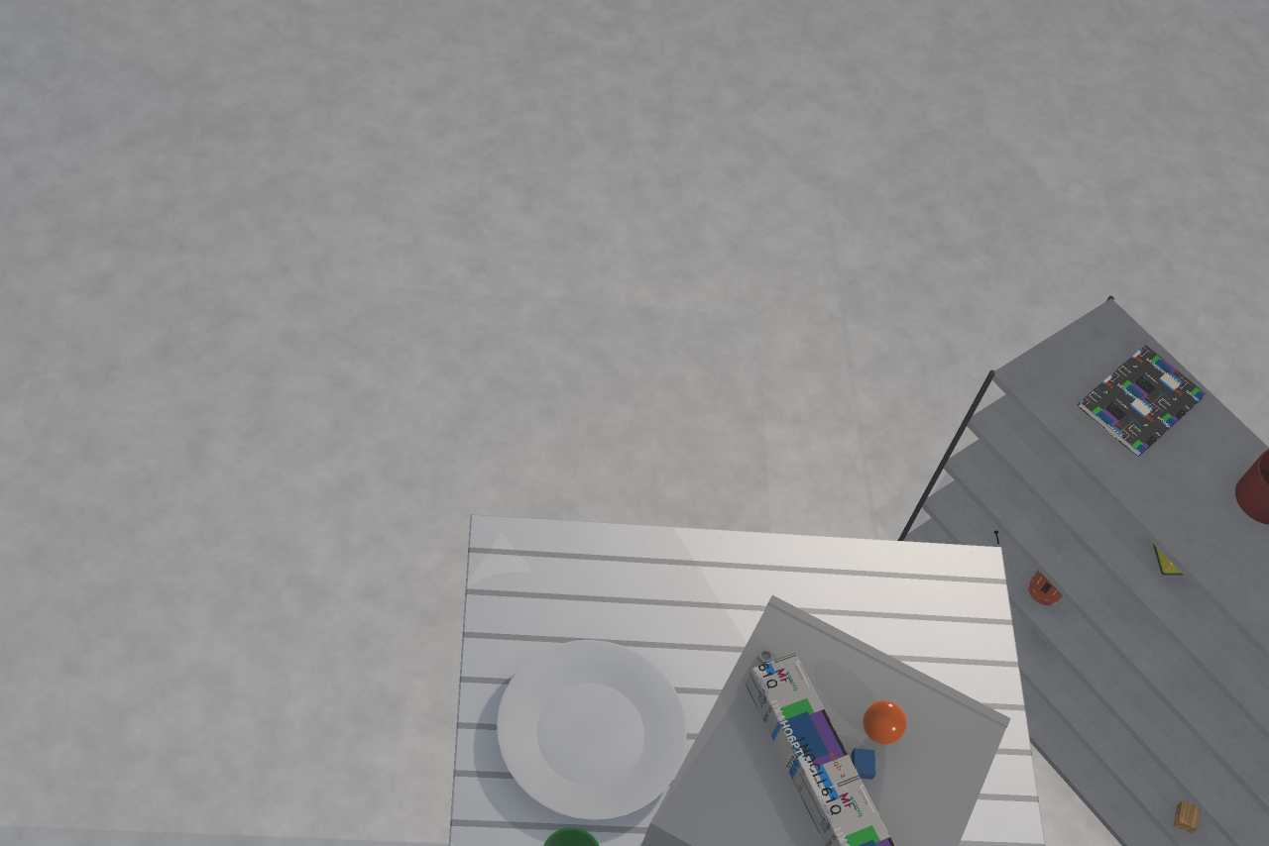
(1) Let me know whether the block at 865,763 is farther from the camera than 200 centimeters. (yes/no)
Solution: no
(2) Tell me how far into the scene the ball at 884,722 sits, measured from the camera. Round it.
Solution: about 141 centimeters
(3) The plate at 592,729 — depth? Round it.
Solution: about 189 centimeters
(4) Report the depth value at the point at 957,767. Round it.
Solution: about 144 centimeters
